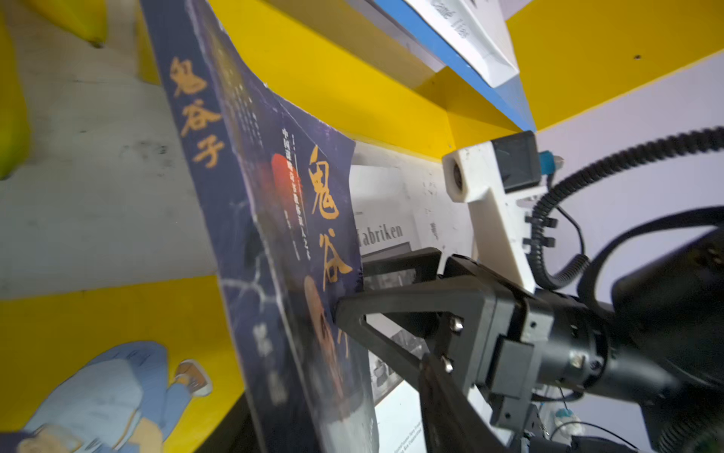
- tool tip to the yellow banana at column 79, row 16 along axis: 9.2 centimetres
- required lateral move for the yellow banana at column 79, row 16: left
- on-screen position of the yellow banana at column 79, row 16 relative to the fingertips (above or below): above
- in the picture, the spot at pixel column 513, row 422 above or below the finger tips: below
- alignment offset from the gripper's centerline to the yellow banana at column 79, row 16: 13.6 centimetres to the left, 11.7 centimetres up
